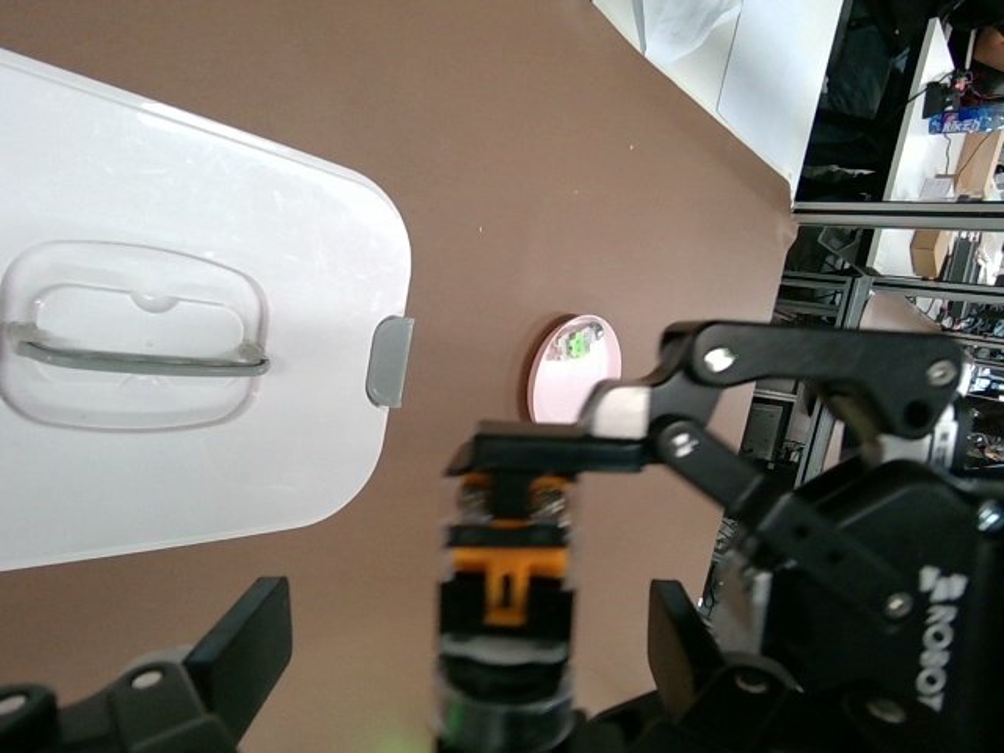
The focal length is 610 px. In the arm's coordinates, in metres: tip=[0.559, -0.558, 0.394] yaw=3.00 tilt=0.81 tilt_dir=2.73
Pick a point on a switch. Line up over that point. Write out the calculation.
Switch: pixel (502, 603)
Where the gripper would land: (468, 613)
Gap right in the image ~ 0.006 m
Gap up in the image ~ 0.004 m
Image right, in the arm's axes = (cos(yaw), sin(yaw)) = (cos(3.00), sin(3.00)) = (-0.990, 0.141)
Image up, in the arm's axes = (-sin(yaw), cos(yaw)) = (-0.141, -0.990)
Move = gap right * image right + gap up * image up = 0.006 * (-0.990, 0.141) + 0.004 * (-0.141, -0.990) = (-0.007, -0.003) m
Target = tip + move = (0.559, -0.558) + (-0.007, -0.003) = (0.552, -0.561) m
Distance to move = sqrt((-0.007)**2 + (-0.003)**2) = 0.008 m
Lined up to begin with (within 0.02 m)? 0.008 < 0.02, so yes
